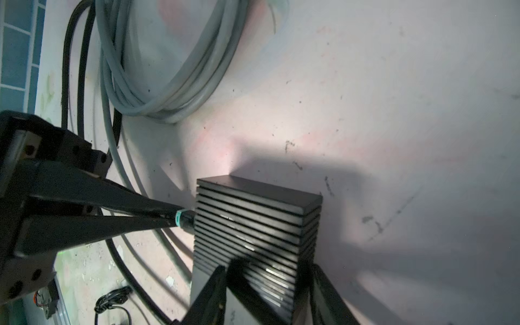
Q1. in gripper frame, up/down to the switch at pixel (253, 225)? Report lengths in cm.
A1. 2.7 cm up

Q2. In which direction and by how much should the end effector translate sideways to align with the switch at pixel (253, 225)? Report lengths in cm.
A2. 0.4 cm to the left

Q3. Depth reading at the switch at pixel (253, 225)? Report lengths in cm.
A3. 8.5 cm

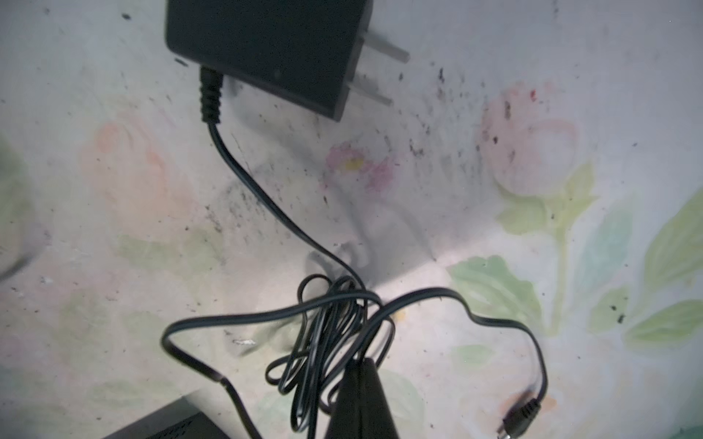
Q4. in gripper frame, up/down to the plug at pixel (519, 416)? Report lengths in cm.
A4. 6.5 cm down

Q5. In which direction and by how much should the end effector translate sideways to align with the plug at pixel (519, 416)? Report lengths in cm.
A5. 9.3 cm to the right

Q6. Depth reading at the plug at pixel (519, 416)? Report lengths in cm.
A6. 14.0 cm

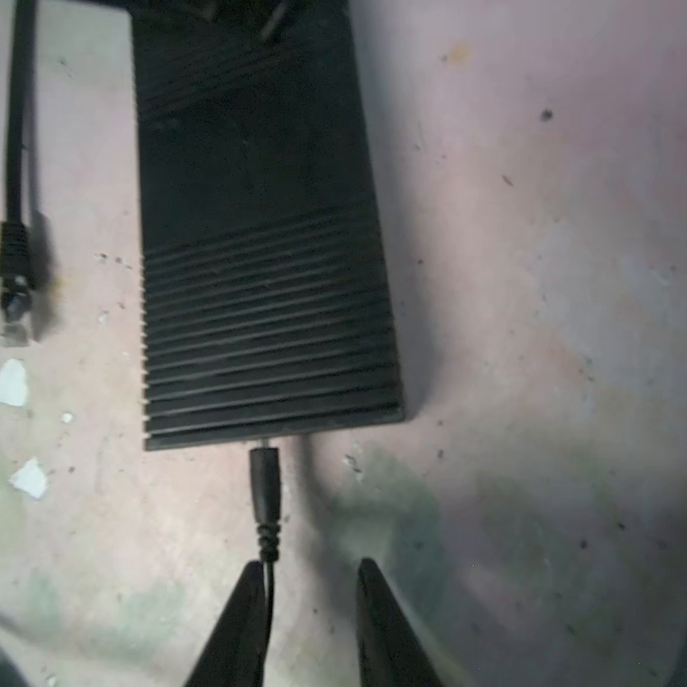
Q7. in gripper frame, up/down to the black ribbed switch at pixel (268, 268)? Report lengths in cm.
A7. 6.2 cm up

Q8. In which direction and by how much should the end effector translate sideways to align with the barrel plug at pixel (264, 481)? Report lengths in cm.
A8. 0.9 cm to the left

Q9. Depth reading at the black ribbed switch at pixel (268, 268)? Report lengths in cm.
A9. 9.9 cm

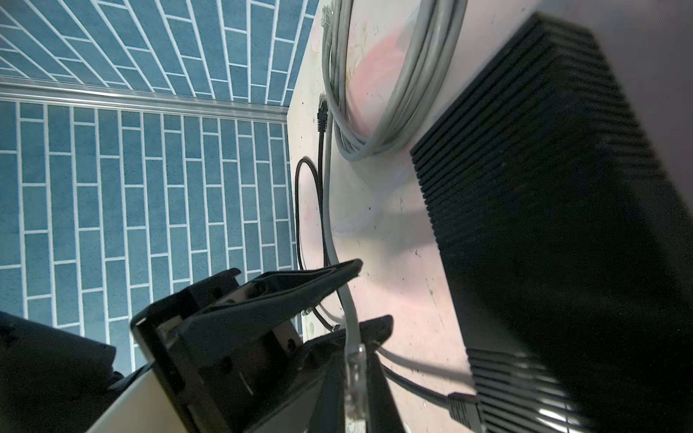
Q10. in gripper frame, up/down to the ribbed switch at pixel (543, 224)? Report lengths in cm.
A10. 5.6 cm up

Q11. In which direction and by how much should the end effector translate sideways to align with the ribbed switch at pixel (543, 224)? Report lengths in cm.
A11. 5.7 cm to the right

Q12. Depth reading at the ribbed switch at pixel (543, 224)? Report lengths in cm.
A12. 7.1 cm

